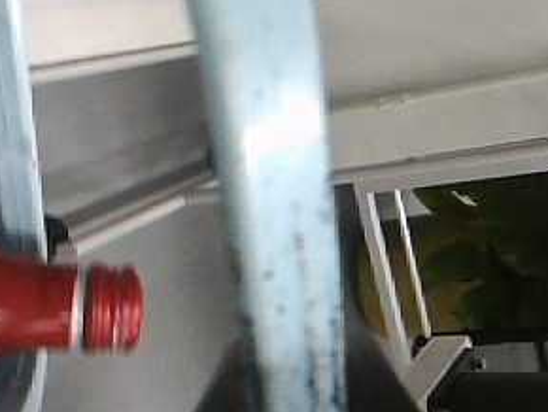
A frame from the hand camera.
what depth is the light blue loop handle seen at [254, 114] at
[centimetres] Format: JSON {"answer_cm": 8.3}
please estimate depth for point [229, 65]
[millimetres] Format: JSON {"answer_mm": 81}
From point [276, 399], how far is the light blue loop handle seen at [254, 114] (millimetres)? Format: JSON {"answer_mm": 28}
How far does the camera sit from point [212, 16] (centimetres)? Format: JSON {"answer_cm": 8.0}
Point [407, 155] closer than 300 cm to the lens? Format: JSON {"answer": true}
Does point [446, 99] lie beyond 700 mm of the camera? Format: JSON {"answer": true}
